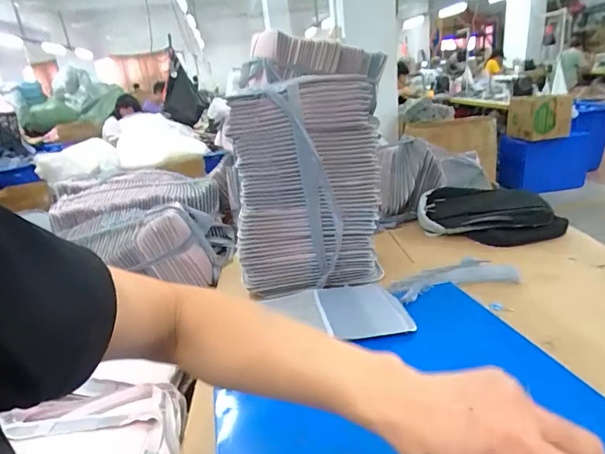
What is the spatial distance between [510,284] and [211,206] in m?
0.896

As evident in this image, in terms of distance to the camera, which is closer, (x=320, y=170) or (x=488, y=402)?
(x=488, y=402)

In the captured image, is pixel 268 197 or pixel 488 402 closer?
pixel 488 402

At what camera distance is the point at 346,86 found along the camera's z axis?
2.736 feet

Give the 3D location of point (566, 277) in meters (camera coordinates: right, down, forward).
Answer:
(0.620, 0.118, 0.963)

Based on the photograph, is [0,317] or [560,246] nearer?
[0,317]

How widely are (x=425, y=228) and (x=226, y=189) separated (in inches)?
27.60

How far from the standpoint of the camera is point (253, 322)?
369 mm

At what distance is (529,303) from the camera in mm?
856

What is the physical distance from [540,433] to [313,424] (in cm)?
42.7

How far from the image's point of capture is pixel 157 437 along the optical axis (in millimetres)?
650

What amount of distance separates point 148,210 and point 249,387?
95.2 centimetres

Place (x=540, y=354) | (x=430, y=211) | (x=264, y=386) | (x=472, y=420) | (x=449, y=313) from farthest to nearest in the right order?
(x=430, y=211), (x=449, y=313), (x=540, y=354), (x=264, y=386), (x=472, y=420)

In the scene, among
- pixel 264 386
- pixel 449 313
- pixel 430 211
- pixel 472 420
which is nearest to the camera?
pixel 472 420

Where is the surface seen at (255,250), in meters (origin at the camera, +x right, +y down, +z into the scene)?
(-0.110, 0.055, 0.974)

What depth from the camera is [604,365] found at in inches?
27.18

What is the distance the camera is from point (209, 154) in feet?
8.277

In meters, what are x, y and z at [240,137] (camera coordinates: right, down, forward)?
(-0.134, -0.193, 0.886)

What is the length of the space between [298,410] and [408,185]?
102.0cm

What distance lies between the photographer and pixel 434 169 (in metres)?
1.377

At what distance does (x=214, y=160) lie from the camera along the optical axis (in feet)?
8.647

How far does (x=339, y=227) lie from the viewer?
930 millimetres

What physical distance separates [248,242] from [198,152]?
160.9cm
